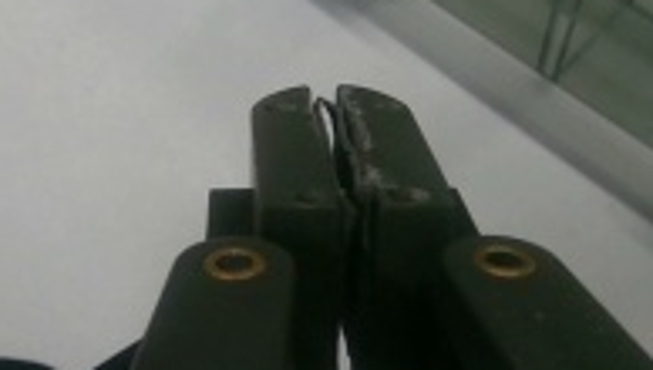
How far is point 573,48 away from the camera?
0.503ft

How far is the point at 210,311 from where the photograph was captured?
0.068 m

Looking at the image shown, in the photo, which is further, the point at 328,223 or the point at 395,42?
the point at 395,42

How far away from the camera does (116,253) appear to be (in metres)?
0.170

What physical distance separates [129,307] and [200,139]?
0.044 m

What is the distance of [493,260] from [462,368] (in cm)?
1.1

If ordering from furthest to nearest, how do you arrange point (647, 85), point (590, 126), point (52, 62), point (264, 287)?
point (52, 62), point (590, 126), point (647, 85), point (264, 287)

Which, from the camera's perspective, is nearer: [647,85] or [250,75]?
[647,85]

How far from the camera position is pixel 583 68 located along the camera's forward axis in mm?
157

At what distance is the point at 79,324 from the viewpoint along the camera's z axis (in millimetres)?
165

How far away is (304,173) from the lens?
0.087 m

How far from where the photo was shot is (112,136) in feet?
0.597

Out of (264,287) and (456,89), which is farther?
(456,89)

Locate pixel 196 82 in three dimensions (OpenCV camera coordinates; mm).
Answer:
(-33, -26, 185)

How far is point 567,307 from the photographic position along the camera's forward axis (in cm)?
6.9

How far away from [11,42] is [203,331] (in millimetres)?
161

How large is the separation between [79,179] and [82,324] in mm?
36

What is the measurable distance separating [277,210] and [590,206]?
10.3cm

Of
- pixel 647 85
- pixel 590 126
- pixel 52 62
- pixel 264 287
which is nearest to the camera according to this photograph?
pixel 264 287

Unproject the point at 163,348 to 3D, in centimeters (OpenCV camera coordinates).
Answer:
(-1.4, 1.4, 6.2)

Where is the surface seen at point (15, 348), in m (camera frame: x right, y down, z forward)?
(-0.072, 0.038, 0.165)

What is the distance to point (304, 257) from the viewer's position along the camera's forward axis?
0.267 ft
